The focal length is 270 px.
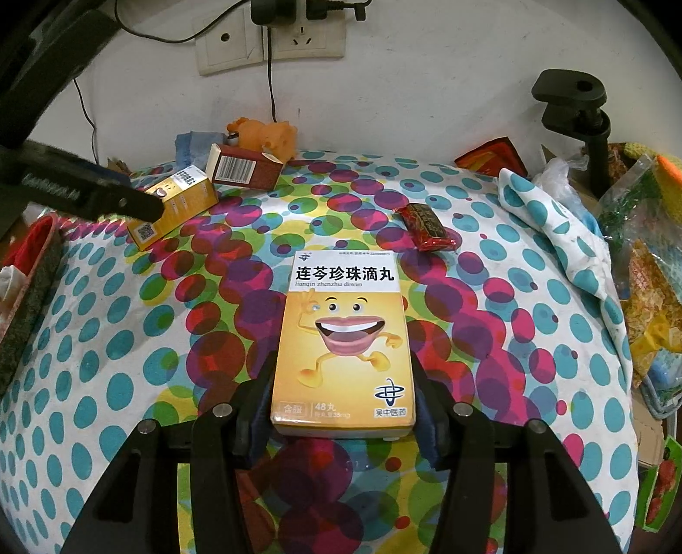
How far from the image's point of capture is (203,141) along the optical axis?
0.231m

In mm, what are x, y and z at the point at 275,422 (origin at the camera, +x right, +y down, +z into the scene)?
(-23, 50, 81)

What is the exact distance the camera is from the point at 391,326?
0.347 ft

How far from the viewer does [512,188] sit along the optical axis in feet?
0.654

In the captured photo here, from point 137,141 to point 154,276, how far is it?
299 mm

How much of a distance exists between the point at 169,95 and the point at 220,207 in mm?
212

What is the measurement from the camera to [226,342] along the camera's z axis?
133 millimetres

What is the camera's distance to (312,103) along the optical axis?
0.824ft

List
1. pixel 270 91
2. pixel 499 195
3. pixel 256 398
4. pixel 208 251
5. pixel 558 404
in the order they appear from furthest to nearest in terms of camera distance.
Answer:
pixel 270 91 > pixel 499 195 > pixel 208 251 > pixel 558 404 > pixel 256 398

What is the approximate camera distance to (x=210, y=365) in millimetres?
124

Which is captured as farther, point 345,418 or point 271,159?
point 271,159

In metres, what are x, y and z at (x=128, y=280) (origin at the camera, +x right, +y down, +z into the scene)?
(-0.169, 0.000, 0.164)

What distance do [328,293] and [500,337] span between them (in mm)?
102

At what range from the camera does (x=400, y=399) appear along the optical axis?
8.5 cm

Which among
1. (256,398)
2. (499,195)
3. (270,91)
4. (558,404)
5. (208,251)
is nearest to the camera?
(256,398)

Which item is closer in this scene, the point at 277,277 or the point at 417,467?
the point at 417,467

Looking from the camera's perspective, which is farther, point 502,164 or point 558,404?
point 502,164

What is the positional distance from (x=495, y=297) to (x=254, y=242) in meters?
0.168

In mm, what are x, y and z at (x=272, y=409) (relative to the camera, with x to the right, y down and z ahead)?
(-24, 46, 83)

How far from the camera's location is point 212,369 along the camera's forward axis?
0.122 metres

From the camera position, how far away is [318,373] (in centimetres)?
9.3

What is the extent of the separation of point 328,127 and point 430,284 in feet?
0.719

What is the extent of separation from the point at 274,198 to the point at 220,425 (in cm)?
19.7
